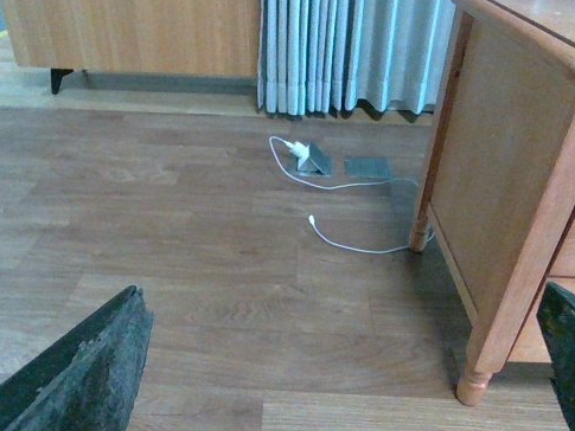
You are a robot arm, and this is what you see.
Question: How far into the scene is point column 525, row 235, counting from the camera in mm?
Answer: Around 502 mm.

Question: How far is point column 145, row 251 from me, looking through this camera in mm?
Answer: It's roughly 982 mm from the lens.

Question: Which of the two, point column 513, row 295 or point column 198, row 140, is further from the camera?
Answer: Point column 198, row 140.

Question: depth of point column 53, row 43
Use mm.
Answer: Roughly 1593 mm from the viewpoint.

